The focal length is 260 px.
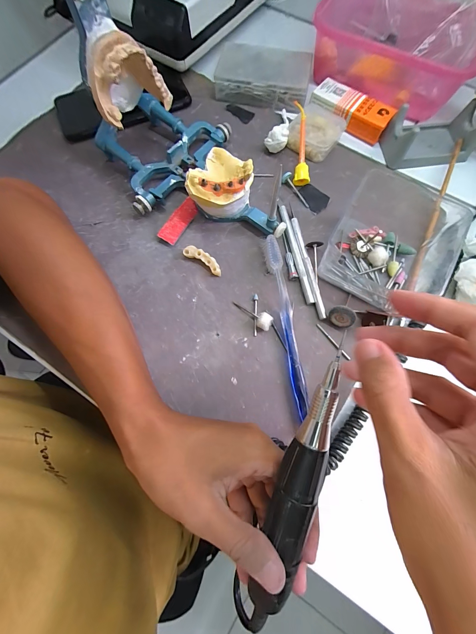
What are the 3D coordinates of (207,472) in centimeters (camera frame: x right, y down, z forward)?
(-2.0, 9.8, 16.2)

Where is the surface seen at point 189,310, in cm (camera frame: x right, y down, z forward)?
(-4.9, -0.7, 25.8)

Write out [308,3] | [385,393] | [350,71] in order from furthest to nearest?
[308,3] → [350,71] → [385,393]

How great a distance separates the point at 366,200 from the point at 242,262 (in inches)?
6.02

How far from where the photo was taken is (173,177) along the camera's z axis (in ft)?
0.94

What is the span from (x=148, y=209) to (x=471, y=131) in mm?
381

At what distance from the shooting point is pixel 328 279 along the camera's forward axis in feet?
0.87

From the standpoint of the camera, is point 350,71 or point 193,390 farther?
point 350,71

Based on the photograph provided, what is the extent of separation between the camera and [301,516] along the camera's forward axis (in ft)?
0.49

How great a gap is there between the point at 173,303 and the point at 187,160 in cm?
17.2

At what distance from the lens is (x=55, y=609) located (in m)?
0.16

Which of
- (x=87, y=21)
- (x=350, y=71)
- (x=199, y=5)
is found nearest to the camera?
(x=87, y=21)

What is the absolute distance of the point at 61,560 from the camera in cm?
17.8

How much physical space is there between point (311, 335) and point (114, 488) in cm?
26.0

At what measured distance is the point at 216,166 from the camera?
0.856 ft

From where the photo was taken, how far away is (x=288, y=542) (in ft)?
0.50

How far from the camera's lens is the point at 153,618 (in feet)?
0.78

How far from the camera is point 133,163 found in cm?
28.3

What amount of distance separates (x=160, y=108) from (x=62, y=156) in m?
0.13

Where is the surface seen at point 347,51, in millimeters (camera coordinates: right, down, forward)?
(134, -326, 315)

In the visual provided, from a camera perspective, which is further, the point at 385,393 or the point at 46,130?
the point at 46,130

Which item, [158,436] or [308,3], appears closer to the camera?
[158,436]

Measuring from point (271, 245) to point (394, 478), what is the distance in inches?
8.34
